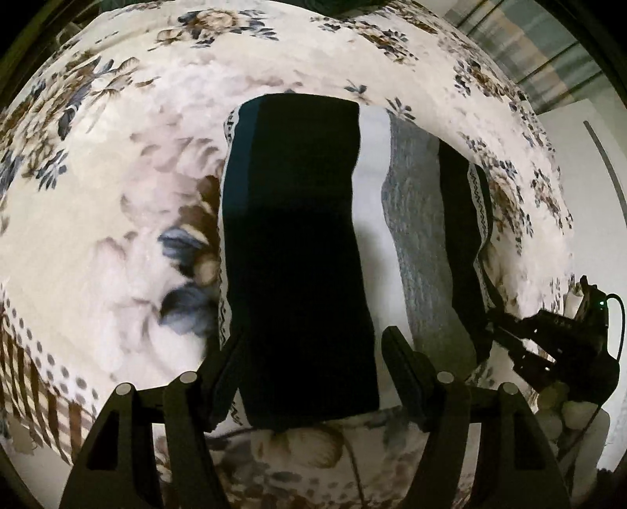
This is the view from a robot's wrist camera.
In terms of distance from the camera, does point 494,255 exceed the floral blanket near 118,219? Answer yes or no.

Yes.

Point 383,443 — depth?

17.3 centimeters.

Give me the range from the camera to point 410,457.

17.7 centimeters.

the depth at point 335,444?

16.1 centimeters.

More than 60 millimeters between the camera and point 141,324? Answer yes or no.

Yes.

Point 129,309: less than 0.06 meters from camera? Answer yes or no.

No.

